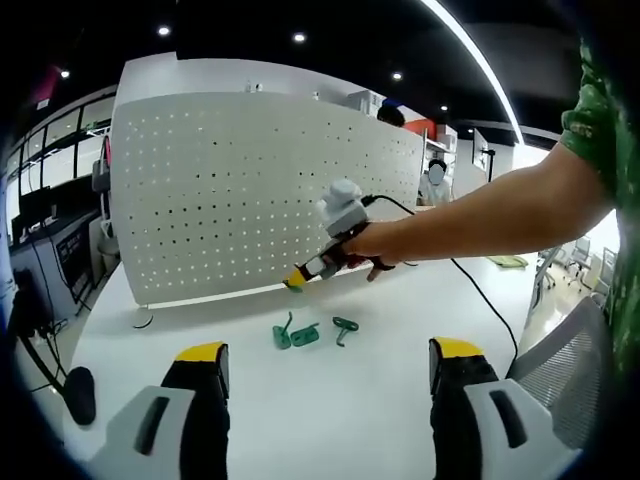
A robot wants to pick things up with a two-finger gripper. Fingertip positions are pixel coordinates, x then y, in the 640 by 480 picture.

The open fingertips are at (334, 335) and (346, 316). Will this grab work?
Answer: Yes

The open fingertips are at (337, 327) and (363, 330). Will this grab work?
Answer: No

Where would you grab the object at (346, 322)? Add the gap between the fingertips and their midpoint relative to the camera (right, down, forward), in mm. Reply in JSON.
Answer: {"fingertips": [[335, 336], [346, 316]], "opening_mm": 55, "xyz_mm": [26, 132, 330]}

